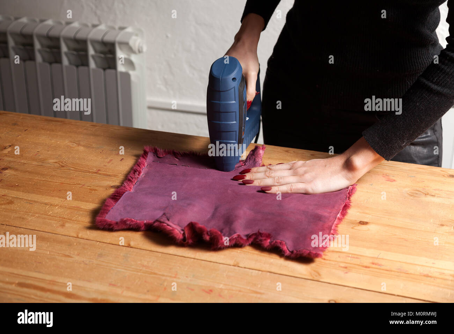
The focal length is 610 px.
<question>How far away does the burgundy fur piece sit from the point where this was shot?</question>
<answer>Roughly 79.2 centimetres from the viewpoint.</answer>
